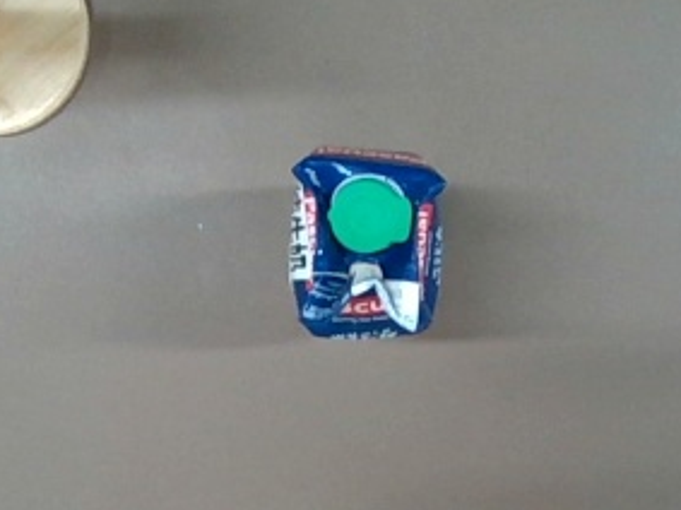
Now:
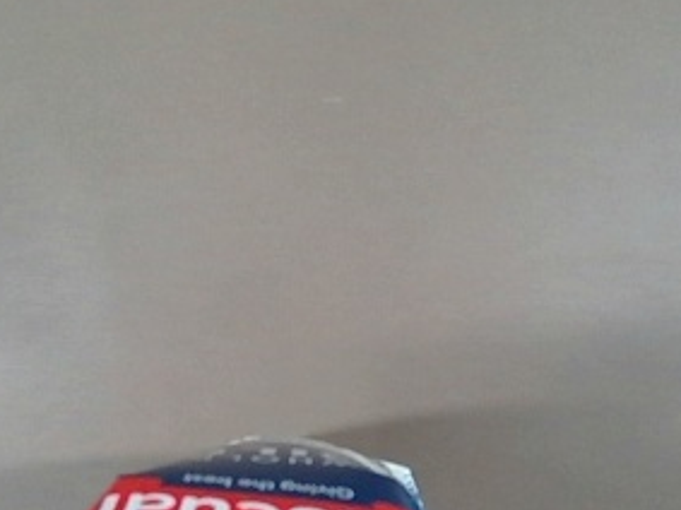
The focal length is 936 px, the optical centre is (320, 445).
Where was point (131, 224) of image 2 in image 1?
[449, 25]
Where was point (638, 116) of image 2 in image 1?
out of view
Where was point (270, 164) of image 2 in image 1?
out of view
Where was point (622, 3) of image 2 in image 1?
out of view
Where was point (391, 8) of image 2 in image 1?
out of view
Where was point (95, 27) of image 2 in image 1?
out of view
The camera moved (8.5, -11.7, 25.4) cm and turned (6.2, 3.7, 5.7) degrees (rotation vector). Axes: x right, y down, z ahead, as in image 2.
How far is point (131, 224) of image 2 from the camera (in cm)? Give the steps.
Same point in image 1: (449, 25)
Lens distortion: small
Without the rotation = (449, 25) rotated by (-6.2, -3.7, -5.7) degrees = (348, 136)
Shift in x = 348 - 131 = 217 px
Pixels from centre = 348 - 320 = 28 px
Depth = (focal length * move right - pixels from centre * move ahead) / shift = (936 * 8.5 - 28 * 25.4) / 217 = (7956 - 711.2) / 217 = 7244.8 / 217 = 33.4 cm
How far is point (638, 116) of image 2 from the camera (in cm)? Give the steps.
Same point in image 1: out of view, so can't triangulate
Estimated depth ~ 33.7 cm
